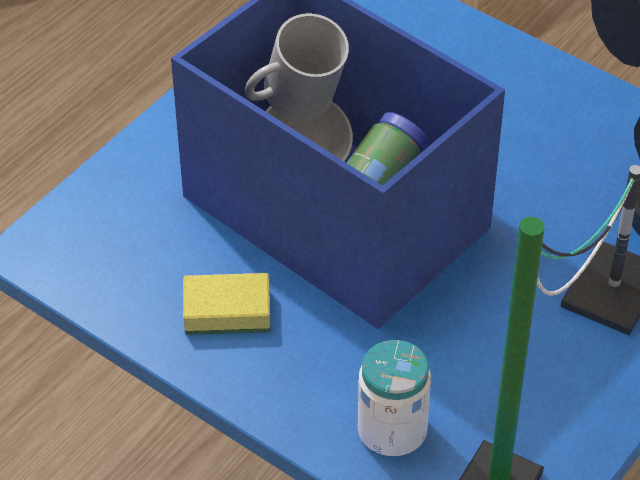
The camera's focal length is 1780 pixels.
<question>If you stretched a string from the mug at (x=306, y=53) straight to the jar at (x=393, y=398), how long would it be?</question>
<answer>46cm.</answer>
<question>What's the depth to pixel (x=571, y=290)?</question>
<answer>197cm.</answer>
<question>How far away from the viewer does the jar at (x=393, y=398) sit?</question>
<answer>176cm.</answer>
